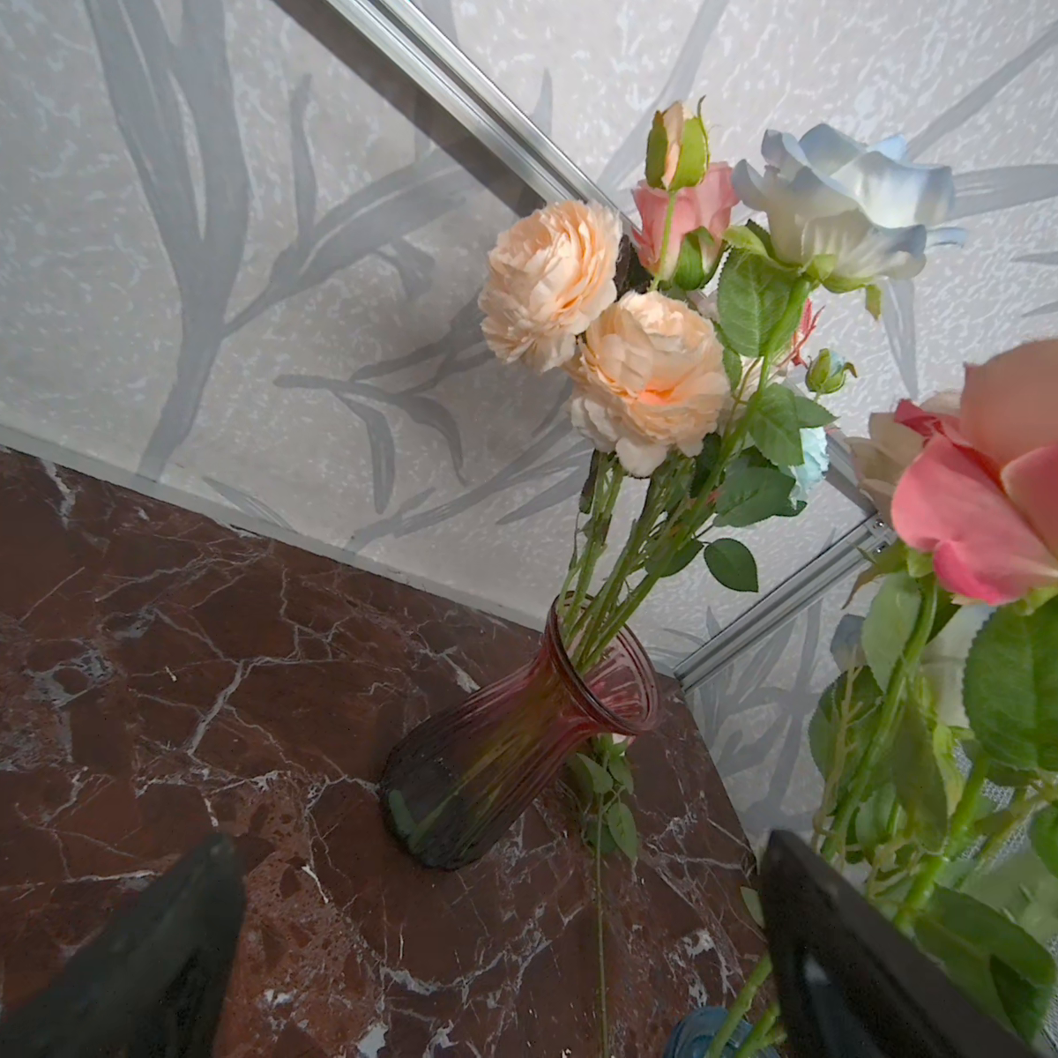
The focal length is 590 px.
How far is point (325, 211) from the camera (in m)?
0.438
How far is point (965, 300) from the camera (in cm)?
61.7
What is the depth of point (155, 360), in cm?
47.9
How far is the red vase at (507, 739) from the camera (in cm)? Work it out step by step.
Physical size ≈ 22.7 cm
Edge pixels: (389, 827), (638, 642)
Size in the image = √((638 - 389)² + (827 - 642)²) = 310 px
Distance = focal length × physical size / size in the image = 590 × 22.7 / 310 = 43.2 cm
